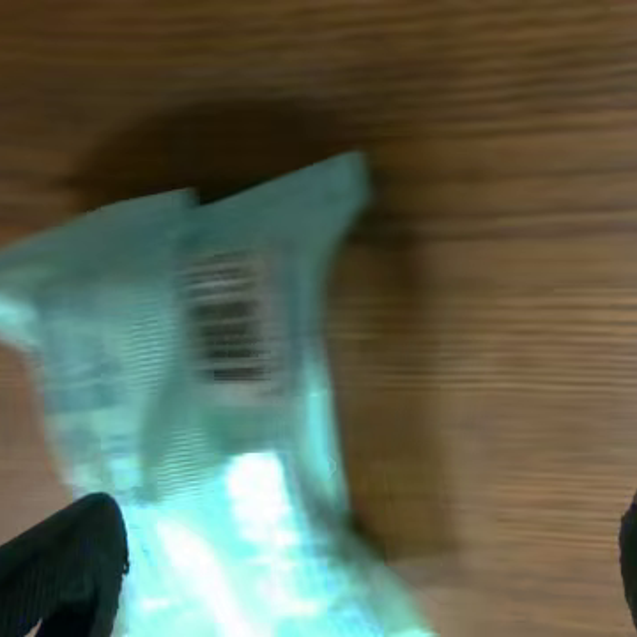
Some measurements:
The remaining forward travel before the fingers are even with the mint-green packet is 15mm.
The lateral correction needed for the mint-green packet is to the left.
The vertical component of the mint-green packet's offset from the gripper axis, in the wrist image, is 34mm up.
